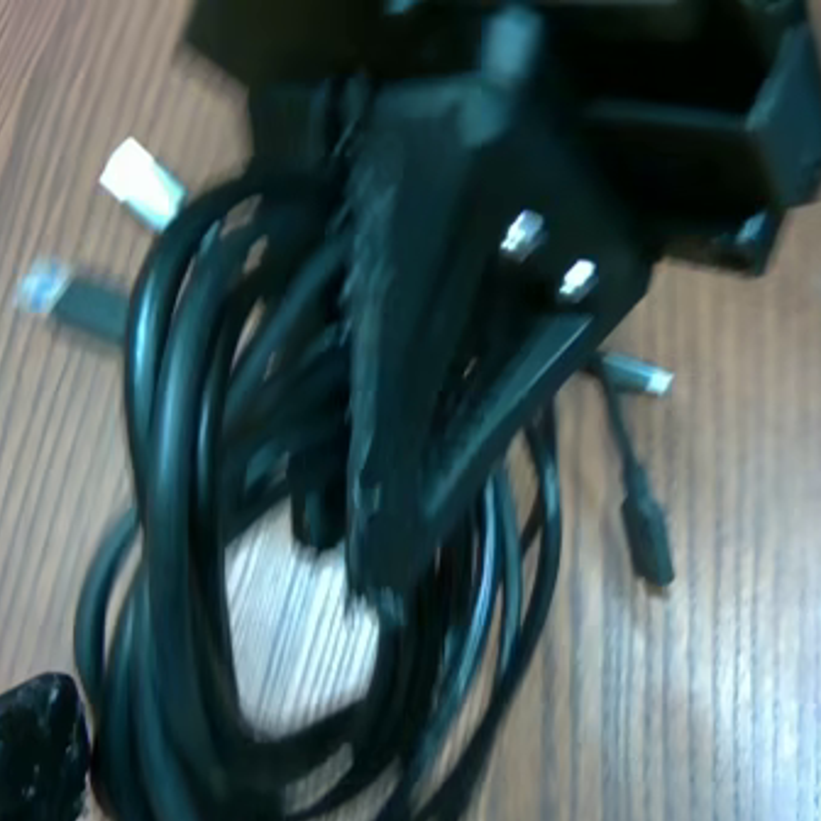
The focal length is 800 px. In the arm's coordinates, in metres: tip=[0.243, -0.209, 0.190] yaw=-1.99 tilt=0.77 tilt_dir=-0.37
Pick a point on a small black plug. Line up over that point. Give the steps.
Small black plug: pixel (641, 509)
Going straight down, the gripper lands at: (506, 708)
Offset right in the picture ≈ 0.051 m
Offset up in the picture ≈ 0.072 m
Picture right, in the arm's axes = (cos(yaw), sin(yaw)) = (cos(-1.99), sin(-1.99)) = (-0.407, -0.913)
Picture up, in the arm's axes = (-sin(yaw), cos(yaw)) = (0.913, -0.407)
Move = offset right × picture right + offset up × picture up = 0.051 × (-0.407, -0.913) + 0.072 × (0.913, -0.407) = (0.045, -0.076) m
Target = tip + move = (0.243, -0.209) + (0.045, -0.076) = (0.288, -0.285) m
Distance to move = √(0.045² + (-0.076)²) = 0.088 m
Lined up before moving (within 0.02 m)? 0.088 ≥ 0.02, so no
